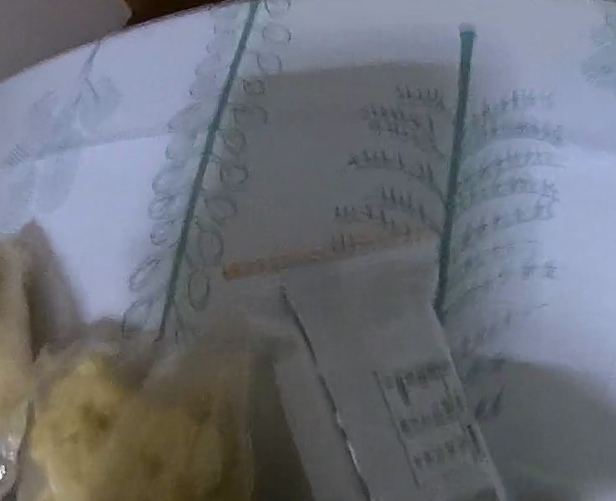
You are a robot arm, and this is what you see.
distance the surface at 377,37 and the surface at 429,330 11.9 centimetres.
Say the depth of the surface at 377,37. 17.3 centimetres.
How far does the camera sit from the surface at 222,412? 11.3 centimetres.
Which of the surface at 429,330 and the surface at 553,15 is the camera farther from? The surface at 553,15.
